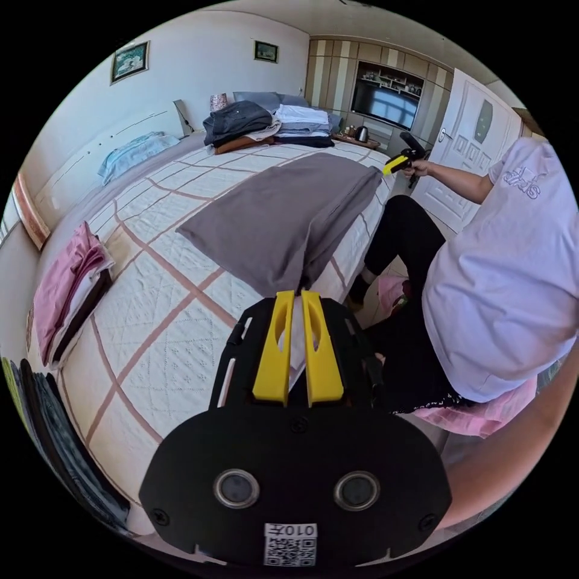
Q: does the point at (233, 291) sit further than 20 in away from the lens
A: No.
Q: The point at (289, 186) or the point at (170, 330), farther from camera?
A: The point at (289, 186).
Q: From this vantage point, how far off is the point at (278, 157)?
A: 21.8 in.
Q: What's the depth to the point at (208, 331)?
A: 8.2 in.
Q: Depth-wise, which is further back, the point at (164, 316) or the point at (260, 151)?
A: The point at (260, 151).
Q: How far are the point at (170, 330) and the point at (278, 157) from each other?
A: 28.4 in.
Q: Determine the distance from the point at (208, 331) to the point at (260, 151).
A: 32.4 in.
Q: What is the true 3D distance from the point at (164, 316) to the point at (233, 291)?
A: 4.4 in.
